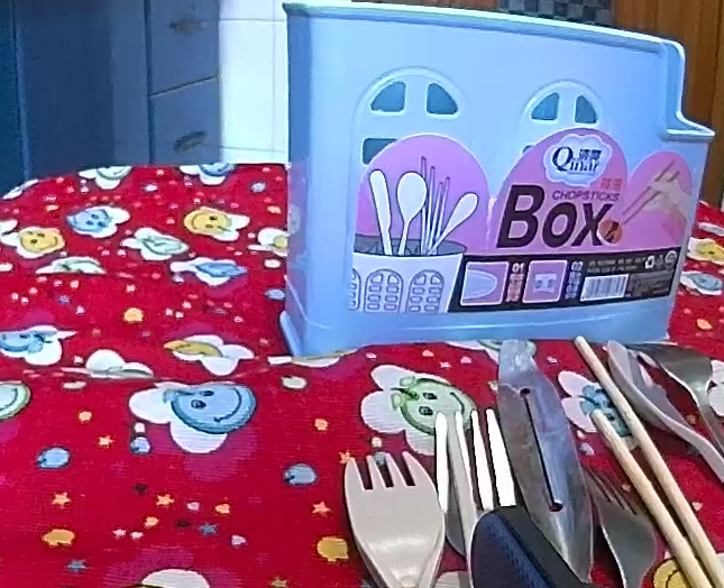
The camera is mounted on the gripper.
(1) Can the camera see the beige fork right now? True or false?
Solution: True
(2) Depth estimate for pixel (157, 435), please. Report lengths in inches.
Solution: Close to 8.0 in.
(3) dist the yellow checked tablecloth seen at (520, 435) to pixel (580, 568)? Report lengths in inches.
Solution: I can't find the yellow checked tablecloth in this picture.
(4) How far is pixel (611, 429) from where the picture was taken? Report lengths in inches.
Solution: It's 9.1 in away.
